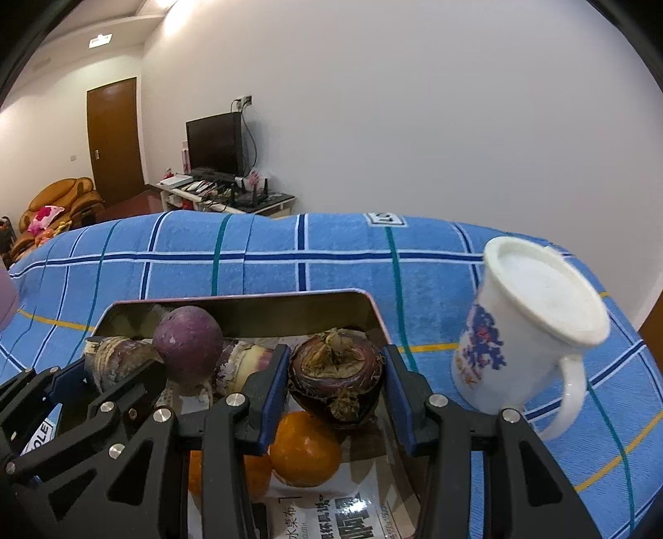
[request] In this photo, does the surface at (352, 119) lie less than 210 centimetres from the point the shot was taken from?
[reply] Yes
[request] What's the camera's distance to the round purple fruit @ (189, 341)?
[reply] About 12.4 centimetres
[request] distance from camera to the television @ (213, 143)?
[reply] About 144.0 centimetres
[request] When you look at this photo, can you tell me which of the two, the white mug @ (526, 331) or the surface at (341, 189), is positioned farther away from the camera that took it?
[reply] The surface at (341, 189)
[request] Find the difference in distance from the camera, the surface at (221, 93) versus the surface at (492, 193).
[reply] About 55.0 centimetres
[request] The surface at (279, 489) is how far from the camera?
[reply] About 10.2 centimetres
